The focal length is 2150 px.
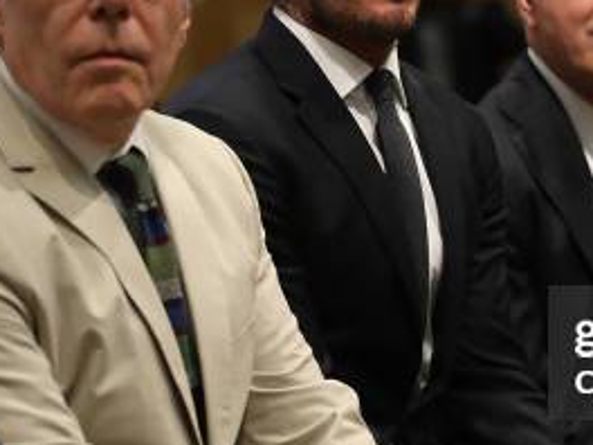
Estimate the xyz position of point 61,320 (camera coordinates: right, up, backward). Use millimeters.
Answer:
(-249, -104, -2307)

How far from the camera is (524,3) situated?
11.9 ft

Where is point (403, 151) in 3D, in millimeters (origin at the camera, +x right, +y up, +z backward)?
(152, 101, -3078)

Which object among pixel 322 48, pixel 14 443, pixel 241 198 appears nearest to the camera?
pixel 14 443

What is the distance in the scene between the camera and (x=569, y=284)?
3345mm

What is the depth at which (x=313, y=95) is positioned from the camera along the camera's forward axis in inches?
120

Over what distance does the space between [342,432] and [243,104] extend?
0.61 metres

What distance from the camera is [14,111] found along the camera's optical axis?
240 cm

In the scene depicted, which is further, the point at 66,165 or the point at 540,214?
the point at 540,214

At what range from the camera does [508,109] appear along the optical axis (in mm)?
3488

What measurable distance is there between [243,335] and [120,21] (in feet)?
1.28

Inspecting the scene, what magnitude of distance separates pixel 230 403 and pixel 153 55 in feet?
1.33

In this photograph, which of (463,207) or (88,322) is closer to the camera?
(88,322)

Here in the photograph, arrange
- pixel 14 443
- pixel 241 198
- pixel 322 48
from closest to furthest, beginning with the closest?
1. pixel 14 443
2. pixel 241 198
3. pixel 322 48

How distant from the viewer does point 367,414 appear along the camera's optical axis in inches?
118

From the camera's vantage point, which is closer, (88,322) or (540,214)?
(88,322)

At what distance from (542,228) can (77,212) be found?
46.9 inches

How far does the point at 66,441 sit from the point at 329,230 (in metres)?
0.82

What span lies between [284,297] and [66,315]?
48cm

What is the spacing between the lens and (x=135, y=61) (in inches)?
94.5

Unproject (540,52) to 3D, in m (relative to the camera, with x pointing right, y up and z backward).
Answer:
(0.40, 0.28, -3.57)

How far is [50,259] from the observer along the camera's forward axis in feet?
7.56

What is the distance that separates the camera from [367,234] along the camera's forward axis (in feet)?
9.78
